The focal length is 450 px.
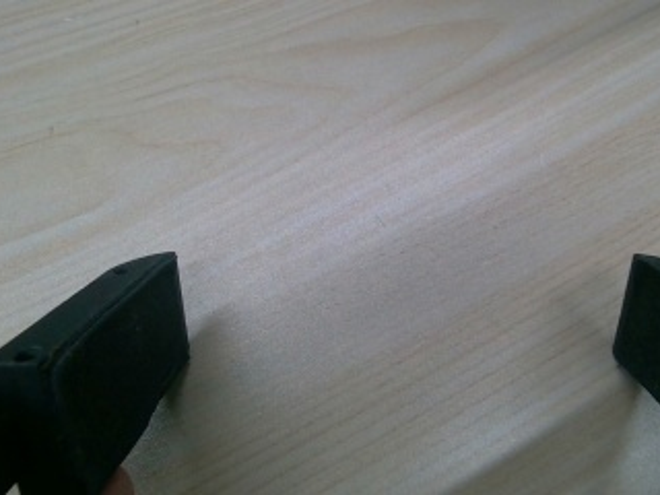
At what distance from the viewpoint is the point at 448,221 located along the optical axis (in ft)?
0.364

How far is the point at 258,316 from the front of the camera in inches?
4.09

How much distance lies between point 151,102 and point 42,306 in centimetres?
6.4

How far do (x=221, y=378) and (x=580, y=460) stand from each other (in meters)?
0.076

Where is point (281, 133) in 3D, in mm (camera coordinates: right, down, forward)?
(-13, -32, 126)

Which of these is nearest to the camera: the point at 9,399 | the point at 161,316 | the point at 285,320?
the point at 9,399

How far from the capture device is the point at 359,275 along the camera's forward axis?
10.6cm

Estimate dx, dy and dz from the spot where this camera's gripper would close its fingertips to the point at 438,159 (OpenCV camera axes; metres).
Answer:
(0.012, -0.031, 0.007)

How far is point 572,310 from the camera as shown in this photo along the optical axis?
99 millimetres

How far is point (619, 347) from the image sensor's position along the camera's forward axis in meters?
0.092

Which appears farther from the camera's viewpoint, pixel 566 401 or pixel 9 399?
pixel 566 401

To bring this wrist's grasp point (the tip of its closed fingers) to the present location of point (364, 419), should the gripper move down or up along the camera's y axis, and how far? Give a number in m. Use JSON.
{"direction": "down", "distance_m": 0.028}

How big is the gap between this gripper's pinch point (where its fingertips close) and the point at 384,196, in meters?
0.021

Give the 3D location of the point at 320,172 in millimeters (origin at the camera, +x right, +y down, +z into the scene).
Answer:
(-2, -20, 120)

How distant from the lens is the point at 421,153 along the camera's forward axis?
0.395 ft

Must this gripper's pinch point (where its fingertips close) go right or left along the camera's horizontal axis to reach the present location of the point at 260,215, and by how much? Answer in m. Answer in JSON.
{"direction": "left", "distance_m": 0.034}

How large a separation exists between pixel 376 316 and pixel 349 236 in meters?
0.021

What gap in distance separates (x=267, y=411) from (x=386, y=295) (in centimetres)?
3.6

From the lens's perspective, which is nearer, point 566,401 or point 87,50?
point 566,401

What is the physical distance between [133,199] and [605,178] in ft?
0.408

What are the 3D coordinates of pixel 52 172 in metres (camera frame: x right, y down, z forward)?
(-0.074, -0.020, 0.125)

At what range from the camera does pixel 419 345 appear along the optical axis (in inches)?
3.87

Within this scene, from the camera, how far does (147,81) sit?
0.138 meters

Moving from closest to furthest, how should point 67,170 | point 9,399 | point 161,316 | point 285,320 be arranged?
point 9,399 < point 161,316 < point 285,320 < point 67,170

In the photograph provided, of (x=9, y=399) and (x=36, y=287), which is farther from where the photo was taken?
(x=36, y=287)

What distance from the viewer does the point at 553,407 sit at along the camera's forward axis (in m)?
0.091

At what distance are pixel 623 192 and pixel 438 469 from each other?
0.084 m
